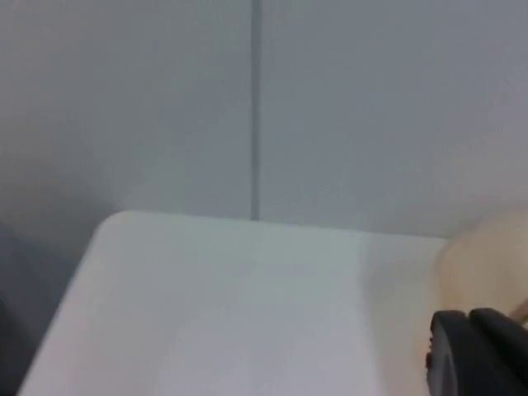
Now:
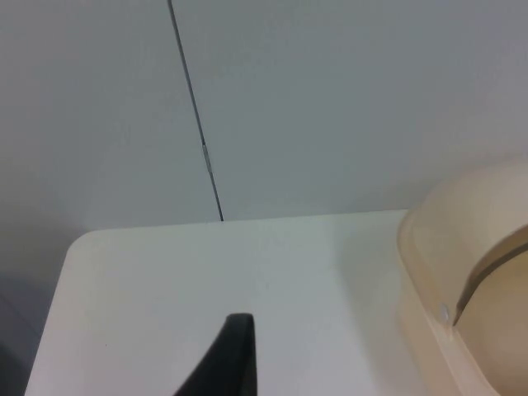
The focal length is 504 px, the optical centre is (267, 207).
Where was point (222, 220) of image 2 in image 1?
[255, 219]
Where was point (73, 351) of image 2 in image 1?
[93, 324]
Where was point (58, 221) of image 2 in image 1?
[96, 195]
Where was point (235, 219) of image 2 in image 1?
[268, 220]
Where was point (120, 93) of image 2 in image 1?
[182, 79]
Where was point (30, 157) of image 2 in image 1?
[82, 128]
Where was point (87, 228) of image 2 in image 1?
[121, 206]
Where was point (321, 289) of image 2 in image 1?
[346, 303]
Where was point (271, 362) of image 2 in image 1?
[287, 369]
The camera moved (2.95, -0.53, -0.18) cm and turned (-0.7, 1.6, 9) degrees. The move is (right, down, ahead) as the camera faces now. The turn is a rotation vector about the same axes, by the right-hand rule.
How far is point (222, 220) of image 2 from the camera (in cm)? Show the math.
In image 1: (255, 219)
Lens distortion: small
With the camera's turn undone = (255, 219) rotated by (0.7, -1.6, -9) degrees = (243, 216)
Shift in x = 243 - 222 = 21 px
Pixels from centre = 243 - 267 = -24 px
Depth = (focal length * move right - pixels from centre * move ahead) / shift = (504 * 2.95 - (-24) * (-0.18)) / 21 = (1486.8 - 4.32) / 21 = 1482.48 / 21 = 70.6 cm
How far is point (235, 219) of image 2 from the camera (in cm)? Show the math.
In image 1: (268, 220)
Lens distortion: small
With the camera's turn undone = (268, 220) rotated by (0.7, -1.6, -9) degrees = (256, 215)
Shift in x = 256 - 235 = 21 px
Pixels from centre = 256 - 267 = -11 px
Depth = (focal length * move right - pixels from centre * move ahead) / shift = (504 * 2.95 - (-11) * (-0.18)) / 21 = (1486.8 - 1.98) / 21 = 1484.82 / 21 = 70.7 cm
